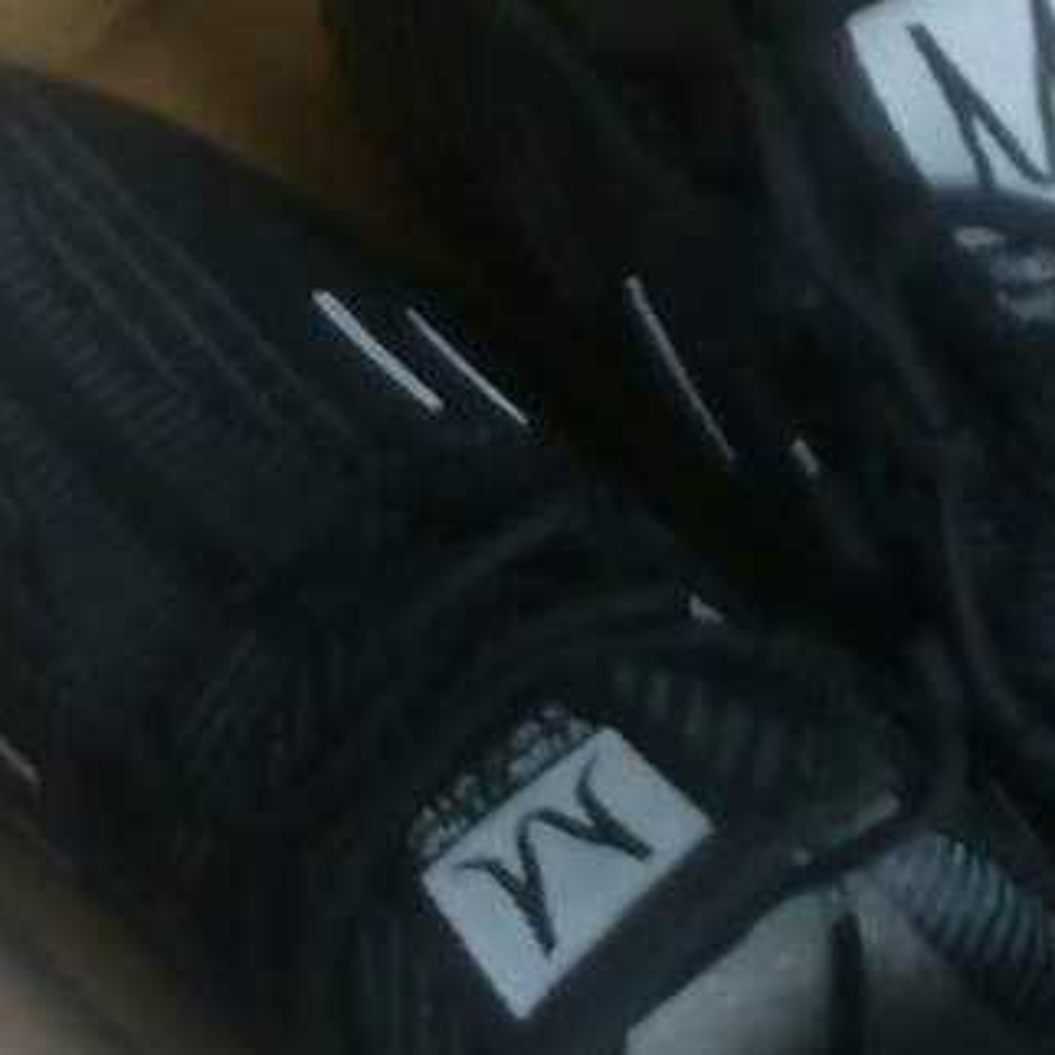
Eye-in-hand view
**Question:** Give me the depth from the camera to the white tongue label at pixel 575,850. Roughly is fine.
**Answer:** 0.19 metres.

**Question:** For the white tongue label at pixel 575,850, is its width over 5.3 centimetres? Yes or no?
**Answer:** No.

